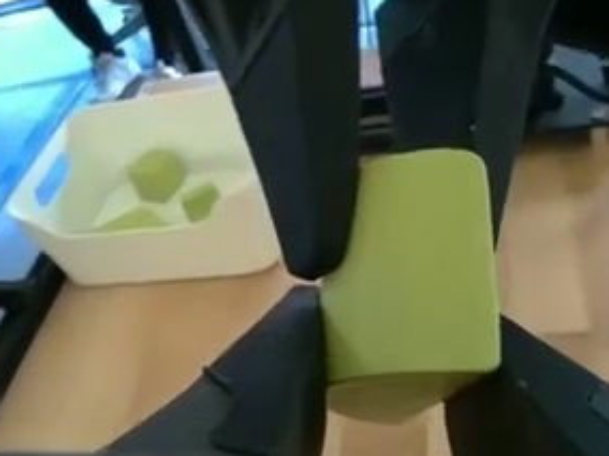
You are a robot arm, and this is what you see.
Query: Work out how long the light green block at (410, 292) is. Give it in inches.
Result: 1.5 inches.
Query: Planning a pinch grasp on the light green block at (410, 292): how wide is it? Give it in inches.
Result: 0.9 inches.
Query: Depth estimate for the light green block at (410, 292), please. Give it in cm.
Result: 9.1 centimetres.
